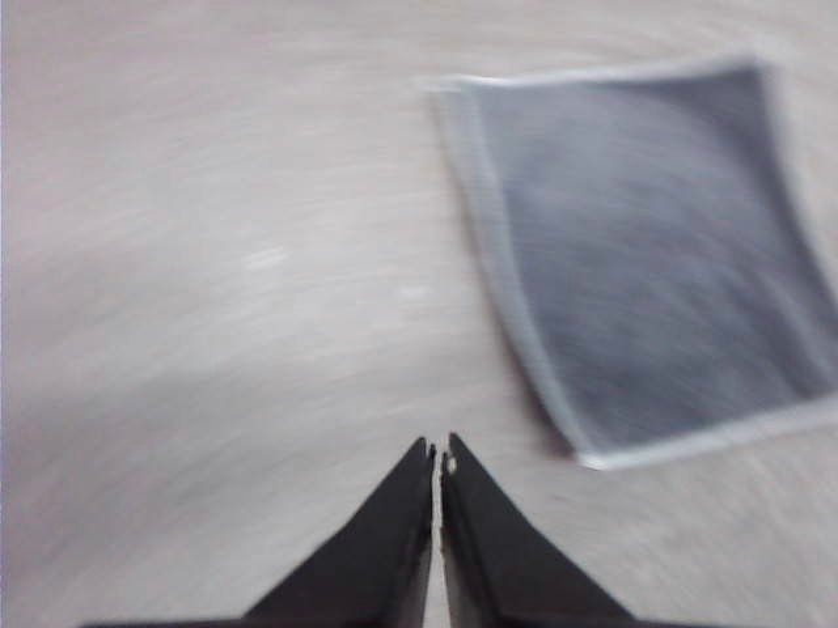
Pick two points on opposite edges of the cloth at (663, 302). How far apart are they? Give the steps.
True size ≈ 25.7 cm
Endpoints: (595, 71), (707, 449)
Size in the image = √((707 − 595)² + (449 − 71)²) = 394 px
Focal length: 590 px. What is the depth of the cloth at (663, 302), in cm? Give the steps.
Depth = focal length × true size / size in the image = 590 × 25.7 / 394 = 38.5 cm
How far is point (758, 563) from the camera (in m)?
0.31
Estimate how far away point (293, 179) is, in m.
0.32
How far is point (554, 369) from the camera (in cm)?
31.6
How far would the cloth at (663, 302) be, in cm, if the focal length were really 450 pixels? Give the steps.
Depth = focal length × true size / size in the image = 450 × 25.7 / 394 = 29.4 cm
